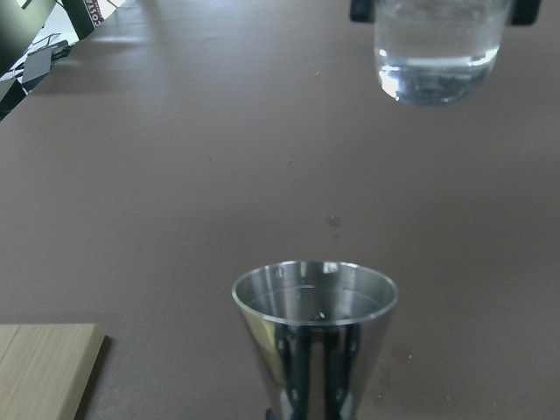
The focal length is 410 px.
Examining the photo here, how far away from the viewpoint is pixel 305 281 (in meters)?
0.149

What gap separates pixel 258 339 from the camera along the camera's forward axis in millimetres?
115

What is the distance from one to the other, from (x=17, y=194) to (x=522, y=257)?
1.719ft

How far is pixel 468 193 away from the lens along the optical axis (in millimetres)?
393

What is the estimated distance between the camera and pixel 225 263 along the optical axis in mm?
362

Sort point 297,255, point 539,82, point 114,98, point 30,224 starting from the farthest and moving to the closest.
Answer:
1. point 114,98
2. point 539,82
3. point 30,224
4. point 297,255

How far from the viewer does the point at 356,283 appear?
0.142 meters

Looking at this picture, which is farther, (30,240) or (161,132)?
(161,132)

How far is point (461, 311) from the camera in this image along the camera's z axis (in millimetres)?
304

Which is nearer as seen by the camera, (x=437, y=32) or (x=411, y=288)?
(x=437, y=32)

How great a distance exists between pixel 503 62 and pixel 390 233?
1.234ft

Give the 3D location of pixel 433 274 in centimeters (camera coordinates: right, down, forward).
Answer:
(12.4, 5.0, 33.1)

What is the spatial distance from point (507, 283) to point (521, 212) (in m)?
0.086

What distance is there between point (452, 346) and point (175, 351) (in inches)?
7.92

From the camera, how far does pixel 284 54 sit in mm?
669

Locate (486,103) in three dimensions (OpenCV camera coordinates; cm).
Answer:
(25.5, -13.5, 50.3)

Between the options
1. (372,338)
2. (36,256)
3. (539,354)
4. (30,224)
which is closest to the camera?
(372,338)

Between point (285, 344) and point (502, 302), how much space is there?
10.27 inches

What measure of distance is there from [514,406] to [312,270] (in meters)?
0.198

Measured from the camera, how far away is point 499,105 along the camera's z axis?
19.54 inches

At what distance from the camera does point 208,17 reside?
0.842 metres

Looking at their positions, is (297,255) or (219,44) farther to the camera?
(219,44)

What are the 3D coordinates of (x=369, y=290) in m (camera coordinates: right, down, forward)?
(0.030, 0.026, 0.137)
